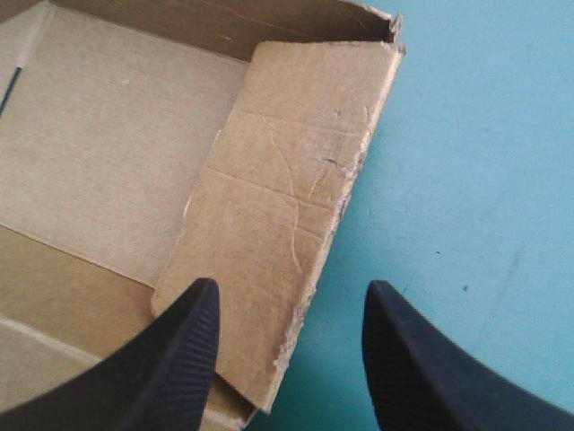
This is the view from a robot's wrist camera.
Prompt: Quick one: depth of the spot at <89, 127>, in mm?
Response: Depth: 336mm.

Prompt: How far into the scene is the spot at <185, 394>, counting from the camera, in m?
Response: Maybe 0.089m.

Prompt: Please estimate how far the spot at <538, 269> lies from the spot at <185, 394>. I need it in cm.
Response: Straight line: 26.9cm.

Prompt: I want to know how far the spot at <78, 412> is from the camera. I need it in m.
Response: Somewhere near 0.061m.

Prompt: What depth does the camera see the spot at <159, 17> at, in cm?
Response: 30.4cm, roughly.

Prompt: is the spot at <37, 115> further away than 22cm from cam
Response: yes

